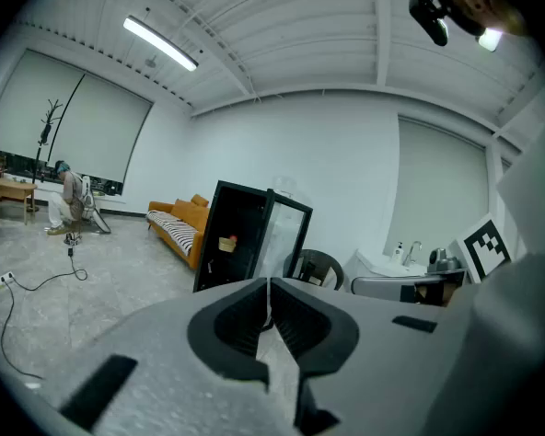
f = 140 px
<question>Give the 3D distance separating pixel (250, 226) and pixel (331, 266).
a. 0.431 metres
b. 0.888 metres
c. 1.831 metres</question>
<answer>b. 0.888 metres</answer>
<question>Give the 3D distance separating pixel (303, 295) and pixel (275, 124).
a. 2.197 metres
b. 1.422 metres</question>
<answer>a. 2.197 metres</answer>
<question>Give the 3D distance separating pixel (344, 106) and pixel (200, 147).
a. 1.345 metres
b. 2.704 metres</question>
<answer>b. 2.704 metres</answer>
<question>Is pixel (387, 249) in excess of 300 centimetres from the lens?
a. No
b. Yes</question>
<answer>a. No</answer>
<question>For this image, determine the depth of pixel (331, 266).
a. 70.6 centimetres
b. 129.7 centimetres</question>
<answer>b. 129.7 centimetres</answer>
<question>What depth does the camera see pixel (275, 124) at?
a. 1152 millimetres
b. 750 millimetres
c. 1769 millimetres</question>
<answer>c. 1769 millimetres</answer>
